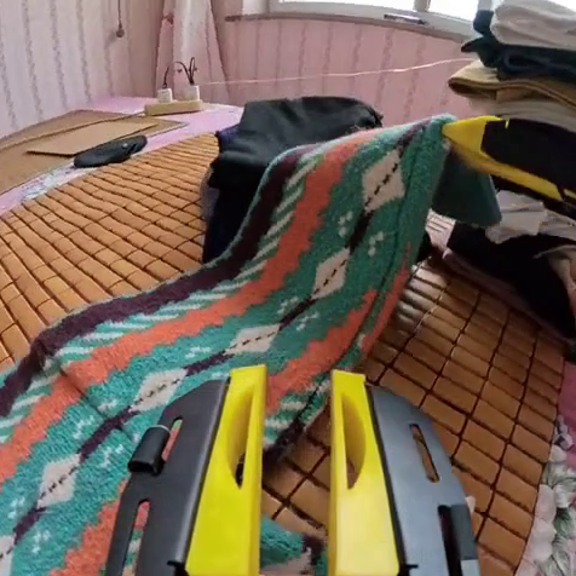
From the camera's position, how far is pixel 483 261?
1.109 ft

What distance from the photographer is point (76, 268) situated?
0.35m

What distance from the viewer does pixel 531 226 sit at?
292 mm

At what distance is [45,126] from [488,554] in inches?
68.63

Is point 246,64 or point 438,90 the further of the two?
point 246,64

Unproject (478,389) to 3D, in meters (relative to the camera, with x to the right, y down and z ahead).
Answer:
(0.158, 0.077, 0.246)

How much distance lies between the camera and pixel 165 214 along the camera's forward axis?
0.45 metres

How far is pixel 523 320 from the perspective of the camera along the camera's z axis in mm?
321

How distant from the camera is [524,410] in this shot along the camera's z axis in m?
0.23

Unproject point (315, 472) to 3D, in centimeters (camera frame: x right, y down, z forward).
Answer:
(1.6, 11.0, 18.4)

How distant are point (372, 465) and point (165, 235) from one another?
389 mm

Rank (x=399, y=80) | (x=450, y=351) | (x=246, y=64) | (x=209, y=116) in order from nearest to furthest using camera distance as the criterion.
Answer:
(x=450, y=351) < (x=209, y=116) < (x=399, y=80) < (x=246, y=64)

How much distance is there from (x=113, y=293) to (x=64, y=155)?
0.67 meters

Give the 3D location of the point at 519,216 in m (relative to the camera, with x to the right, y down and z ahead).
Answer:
(0.230, -0.084, 0.300)

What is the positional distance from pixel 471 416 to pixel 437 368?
0.05 metres

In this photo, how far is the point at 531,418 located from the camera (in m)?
0.23

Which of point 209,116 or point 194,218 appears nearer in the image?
point 194,218

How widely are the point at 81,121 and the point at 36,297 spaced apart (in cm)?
111.5

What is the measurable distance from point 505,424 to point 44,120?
1.95m

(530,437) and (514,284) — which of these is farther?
(514,284)

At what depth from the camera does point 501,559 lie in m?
0.14

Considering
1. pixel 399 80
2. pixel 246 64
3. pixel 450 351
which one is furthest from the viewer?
pixel 246 64

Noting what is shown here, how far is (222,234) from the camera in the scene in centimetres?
32.7
